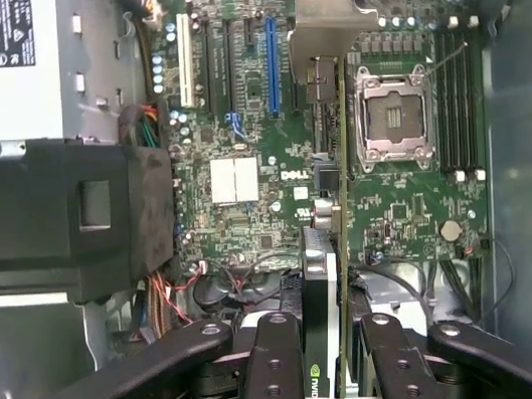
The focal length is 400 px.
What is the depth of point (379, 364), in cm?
8.3
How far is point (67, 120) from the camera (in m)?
0.241
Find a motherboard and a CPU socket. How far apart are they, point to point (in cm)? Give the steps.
Motherboard: pixel (253, 141), depth ≈ 38.3 cm
CPU socket: pixel (391, 106), depth ≈ 38.5 cm
Gap in the image plane ≈ 13.8 cm
Depth gap = 38.5 - 38.3 = 0.2 cm
Distance = √(gap in the image plane² + depth gap²) = √(13.8² + 0.2²) = 13.8 cm
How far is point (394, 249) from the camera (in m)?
0.392
